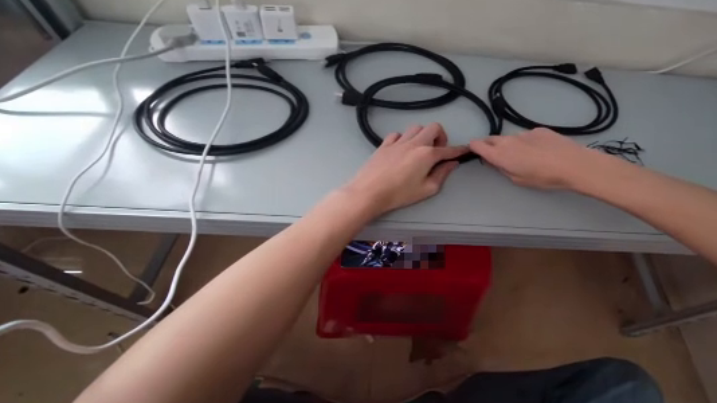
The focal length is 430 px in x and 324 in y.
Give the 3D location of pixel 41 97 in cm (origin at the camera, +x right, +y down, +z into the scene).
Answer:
(-37.0, -17.1, 57.5)

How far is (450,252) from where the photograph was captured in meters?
0.680

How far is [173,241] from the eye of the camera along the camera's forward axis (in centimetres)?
110.0

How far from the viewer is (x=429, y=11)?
564mm

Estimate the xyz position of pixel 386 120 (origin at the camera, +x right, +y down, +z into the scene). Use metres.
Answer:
(0.037, -0.133, 0.514)

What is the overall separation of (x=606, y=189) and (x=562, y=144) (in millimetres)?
75

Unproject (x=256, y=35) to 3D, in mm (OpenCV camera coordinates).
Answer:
(-133, -294, 565)

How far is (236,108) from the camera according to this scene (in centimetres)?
53.3

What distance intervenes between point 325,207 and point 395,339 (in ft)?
2.718

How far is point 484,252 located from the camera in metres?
0.679

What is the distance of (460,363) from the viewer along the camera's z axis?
107.5cm

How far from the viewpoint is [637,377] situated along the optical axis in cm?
60.2

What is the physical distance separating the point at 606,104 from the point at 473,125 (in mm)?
212

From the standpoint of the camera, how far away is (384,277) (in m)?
0.739

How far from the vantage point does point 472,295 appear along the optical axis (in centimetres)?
78.2
